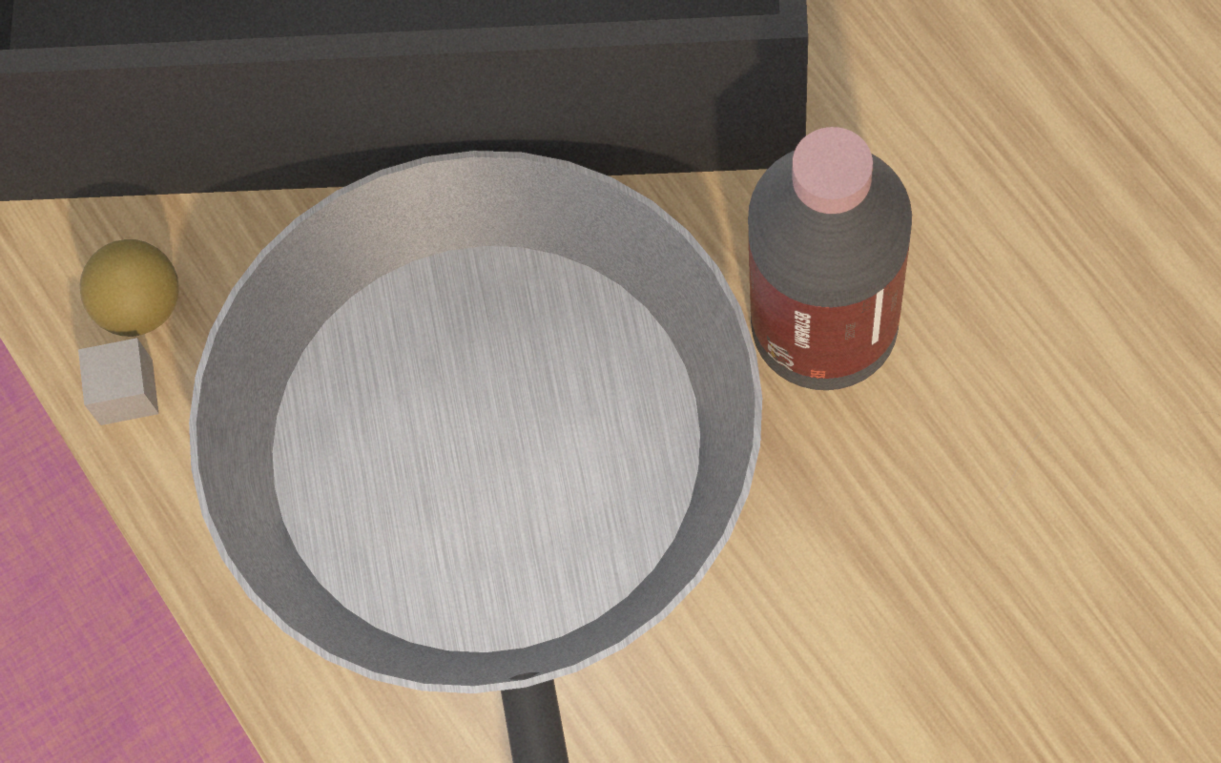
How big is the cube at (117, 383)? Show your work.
True size: about 3.4 cm
Edge pixels: (110, 344), (125, 420)
Size in the image = sqrt((125 - 110)^2 + (420 - 344)^2) = 77 px
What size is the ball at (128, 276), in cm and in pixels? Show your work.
True size: about 4.2 cm
Edge pixels: (128, 239), (128, 336)
Size in the image = 336 - 239 = 97 px
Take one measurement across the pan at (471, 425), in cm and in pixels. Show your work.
True size: about 23.8 cm
Edge pixels: (319, 654), (630, 189)
Size in the image = sqrt((630 - 319)^2 + (654 - 189)^2) = 559 px
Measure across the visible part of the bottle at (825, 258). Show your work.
True size: about 6.2 cm
Edge pixels: (749, 258), (907, 258)
Size in the image = 907 - 749 = 158 px
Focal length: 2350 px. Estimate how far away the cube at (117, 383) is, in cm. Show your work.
Depth = focal length * true size / size in the image = 2350 * 3.4 / 77 = 103.8 cm
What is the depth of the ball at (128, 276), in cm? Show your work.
Depth = focal length * true size / size in the image = 2350 * 4.2 / 97 = 101.8 cm
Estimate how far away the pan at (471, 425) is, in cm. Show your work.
Depth = focal length * true size / size in the image = 2350 * 23.8 / 559 = 100.1 cm
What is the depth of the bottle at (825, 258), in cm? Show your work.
Depth = focal length * true size / size in the image = 2350 * 6.2 / 158 = 92.2 cm
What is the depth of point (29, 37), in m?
1.102
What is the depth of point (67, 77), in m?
0.966
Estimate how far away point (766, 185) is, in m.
0.922
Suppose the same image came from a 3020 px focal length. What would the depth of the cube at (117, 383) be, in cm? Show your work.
Depth = focal length * true size / size in the image = 3020 * 3.4 / 77 = 133.4 cm
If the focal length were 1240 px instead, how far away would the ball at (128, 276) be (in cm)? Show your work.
Depth = focal length * true size / size in the image = 1240 * 4.2 / 97 = 53.7 cm
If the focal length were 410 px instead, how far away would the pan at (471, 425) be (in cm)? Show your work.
Depth = focal length * true size / size in the image = 410 * 23.8 / 559 = 17.5 cm
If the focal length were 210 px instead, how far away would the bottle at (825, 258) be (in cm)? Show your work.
Depth = focal length * true size / size in the image = 210 * 6.2 / 158 = 8.2 cm
